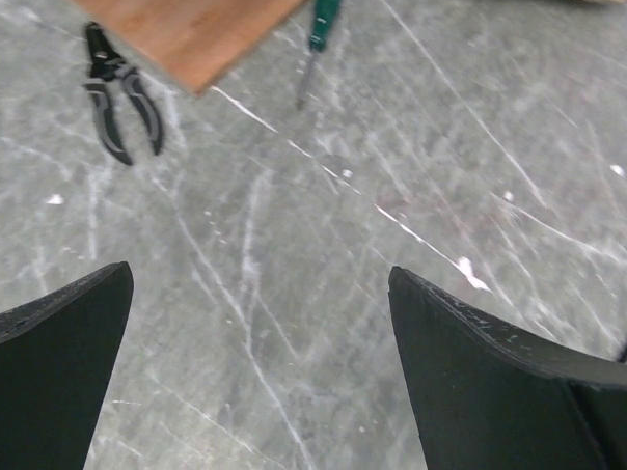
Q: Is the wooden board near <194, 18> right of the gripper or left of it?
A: Left, judging by the image.
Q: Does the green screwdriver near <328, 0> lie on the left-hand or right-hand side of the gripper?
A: For the green screwdriver near <328, 0>, it's right.
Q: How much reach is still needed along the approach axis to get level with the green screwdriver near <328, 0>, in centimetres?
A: 38.0 cm in the pointing direction.
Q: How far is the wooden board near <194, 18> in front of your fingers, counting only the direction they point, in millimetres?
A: 369 mm from the fingertips.
